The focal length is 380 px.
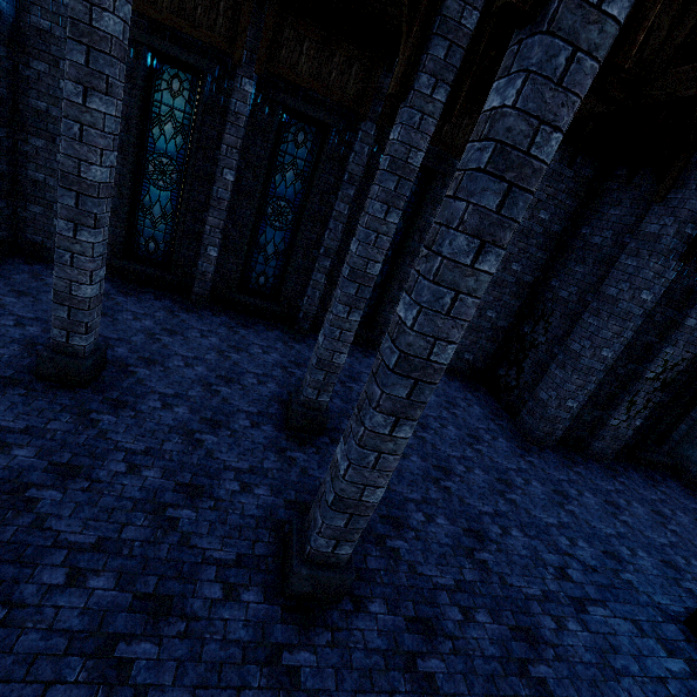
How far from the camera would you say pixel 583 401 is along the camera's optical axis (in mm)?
9651

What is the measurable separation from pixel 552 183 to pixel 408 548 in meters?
10.2

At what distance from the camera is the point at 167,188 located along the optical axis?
964cm

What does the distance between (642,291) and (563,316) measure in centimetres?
207

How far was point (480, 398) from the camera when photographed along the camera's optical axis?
38.5ft

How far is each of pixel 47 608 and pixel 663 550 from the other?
1032cm

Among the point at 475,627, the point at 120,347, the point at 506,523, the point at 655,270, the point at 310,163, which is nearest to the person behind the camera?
the point at 475,627

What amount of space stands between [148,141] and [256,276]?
13.3 ft

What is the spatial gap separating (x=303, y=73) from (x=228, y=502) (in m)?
9.11

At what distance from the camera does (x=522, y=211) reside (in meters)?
2.78

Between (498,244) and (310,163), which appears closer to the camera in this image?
(498,244)

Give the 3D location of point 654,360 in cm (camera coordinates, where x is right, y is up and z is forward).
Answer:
(760, -31, 944)

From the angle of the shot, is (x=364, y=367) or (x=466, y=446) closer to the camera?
(x=466, y=446)

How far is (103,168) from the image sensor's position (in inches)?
192

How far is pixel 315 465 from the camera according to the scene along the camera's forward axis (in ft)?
20.6

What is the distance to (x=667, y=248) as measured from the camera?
8119 mm

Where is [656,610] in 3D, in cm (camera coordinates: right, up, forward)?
(502, -428, 611)

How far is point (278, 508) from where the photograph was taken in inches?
206

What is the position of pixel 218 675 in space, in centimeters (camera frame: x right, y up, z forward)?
(-117, -296, 333)

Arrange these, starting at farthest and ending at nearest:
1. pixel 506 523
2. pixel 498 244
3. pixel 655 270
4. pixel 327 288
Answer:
pixel 327 288 → pixel 655 270 → pixel 506 523 → pixel 498 244

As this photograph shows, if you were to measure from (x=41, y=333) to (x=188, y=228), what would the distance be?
4.43 m

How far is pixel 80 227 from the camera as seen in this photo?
5.06 metres

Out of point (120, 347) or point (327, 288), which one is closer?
point (120, 347)
